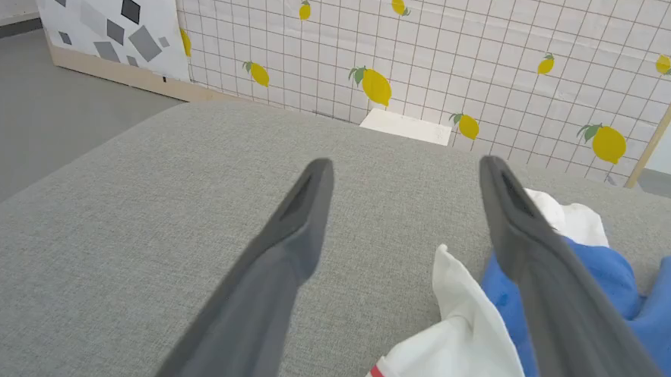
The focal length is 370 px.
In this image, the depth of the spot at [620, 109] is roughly 74 centimeters.
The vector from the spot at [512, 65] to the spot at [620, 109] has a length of 27 centimeters.
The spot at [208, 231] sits 31 centimeters from the camera.
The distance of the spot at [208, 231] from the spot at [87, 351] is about 10 centimeters.
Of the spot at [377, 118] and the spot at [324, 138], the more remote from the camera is the spot at [377, 118].
